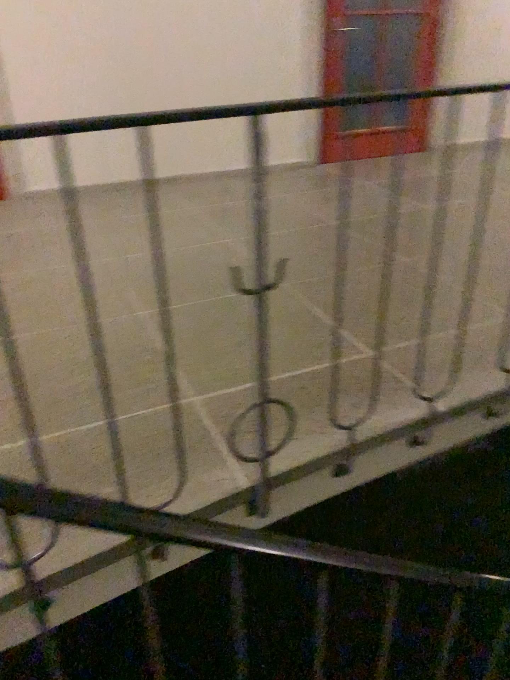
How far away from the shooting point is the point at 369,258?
2.85 meters

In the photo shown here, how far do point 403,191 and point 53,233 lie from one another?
7.62 ft

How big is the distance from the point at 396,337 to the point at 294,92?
268 cm

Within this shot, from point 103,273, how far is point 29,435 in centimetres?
121

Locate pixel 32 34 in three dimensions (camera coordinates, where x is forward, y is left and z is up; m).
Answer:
(3.54, 1.40, 1.88)

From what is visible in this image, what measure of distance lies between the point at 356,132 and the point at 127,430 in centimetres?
368

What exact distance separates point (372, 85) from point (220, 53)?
1.18 m

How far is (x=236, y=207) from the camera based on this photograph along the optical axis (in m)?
3.55

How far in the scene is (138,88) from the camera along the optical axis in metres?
3.82

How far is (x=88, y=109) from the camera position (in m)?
3.79

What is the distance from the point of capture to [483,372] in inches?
74.1

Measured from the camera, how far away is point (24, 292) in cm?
266

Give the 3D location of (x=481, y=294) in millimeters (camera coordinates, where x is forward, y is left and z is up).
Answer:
(2414, -973, 162)

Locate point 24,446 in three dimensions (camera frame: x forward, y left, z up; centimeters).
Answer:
(165, 67, -33)

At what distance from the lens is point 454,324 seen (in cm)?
218

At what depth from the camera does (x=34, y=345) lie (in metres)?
2.18

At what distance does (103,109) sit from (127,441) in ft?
9.55

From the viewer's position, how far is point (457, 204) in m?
3.55
